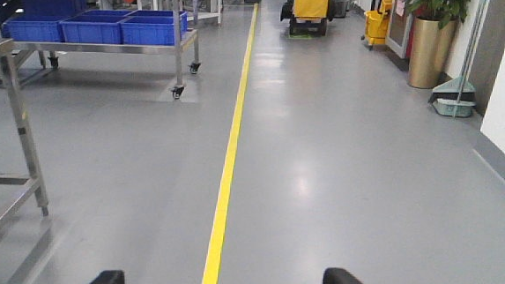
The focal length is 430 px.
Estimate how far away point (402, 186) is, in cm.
229.2
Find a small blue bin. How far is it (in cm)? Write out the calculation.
Position in the image: (83, 29)
Edge pixels: (62, 28), (120, 29)
Size in the image = √((120 - 62)² + (29 - 28)²) = 58 px
Actual size ≈ 47.0 cm
Distance from the camera = focal length × actual size / size in the image = 430 × 47.0 / 58 = 348.4 cm
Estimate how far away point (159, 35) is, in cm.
339.0
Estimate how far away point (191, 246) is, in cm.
184.2
